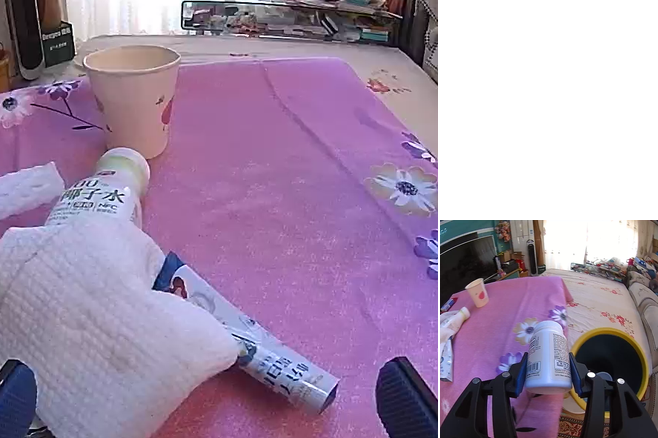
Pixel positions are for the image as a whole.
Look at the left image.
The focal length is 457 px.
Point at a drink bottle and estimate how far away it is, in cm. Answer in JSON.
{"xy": [98, 202], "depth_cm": 24.9}
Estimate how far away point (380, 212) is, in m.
0.327
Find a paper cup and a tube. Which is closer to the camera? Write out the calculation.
Paper cup: pixel (131, 99), depth ≈ 33.3 cm
Tube: pixel (263, 358), depth ≈ 20.3 cm
Compare the depths: 20.3 < 33.3
Closer: tube
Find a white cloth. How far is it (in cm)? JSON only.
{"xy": [101, 328], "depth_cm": 17.6}
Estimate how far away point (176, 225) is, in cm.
31.5
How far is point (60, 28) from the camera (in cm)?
240.0
